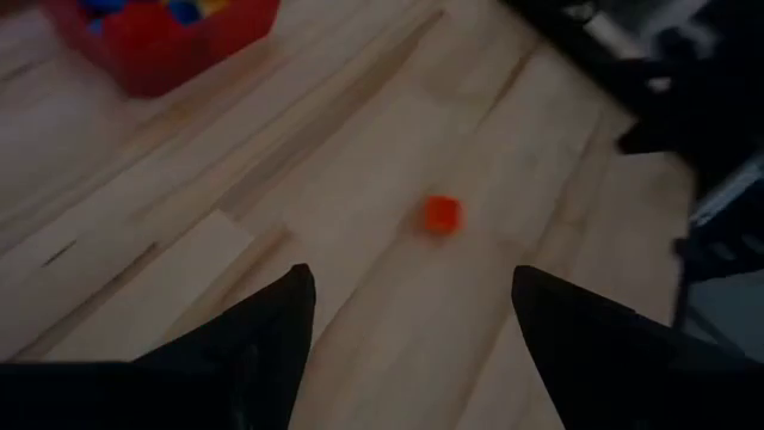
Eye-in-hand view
1. The red bin at 152,67 and the square orange plastic brick at 444,207: which of them is farther from the lens? Use a full sentence.
Out of the red bin at 152,67 and the square orange plastic brick at 444,207, the one further from the camera is the square orange plastic brick.
2. Confirm or deny: the square orange plastic brick at 444,207 is wider than 5.7cm. Write 1 for yes and 0 for no.
0
3. i need the depth for the blue block at 192,17
Measure in centimeters. A rough figure will do. Use a full sentence.
The blue block at 192,17 appears at a camera distance of 33cm.
